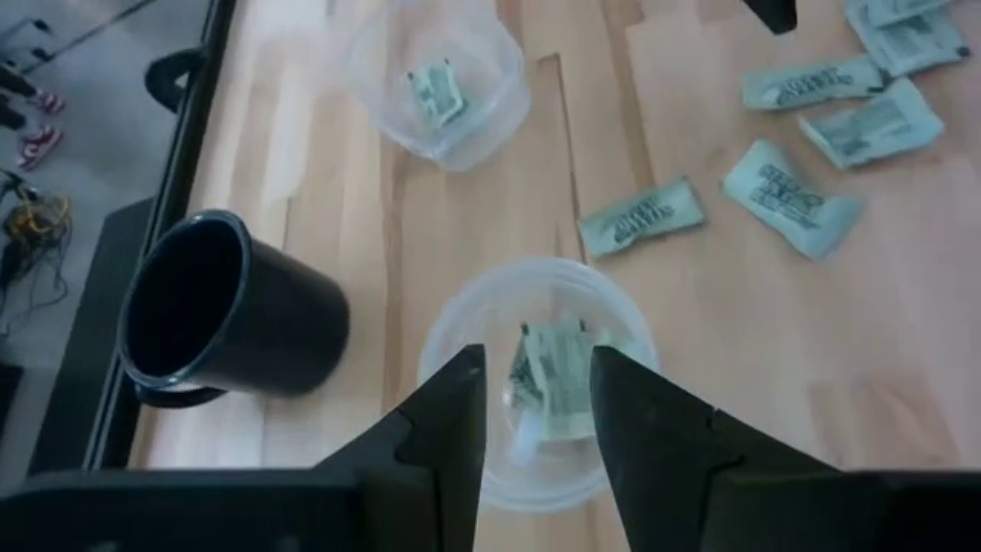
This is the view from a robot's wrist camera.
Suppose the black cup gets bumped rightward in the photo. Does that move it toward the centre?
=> Yes
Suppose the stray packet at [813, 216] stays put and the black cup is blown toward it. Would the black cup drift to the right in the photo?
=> Yes
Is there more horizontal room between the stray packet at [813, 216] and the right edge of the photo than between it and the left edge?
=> No
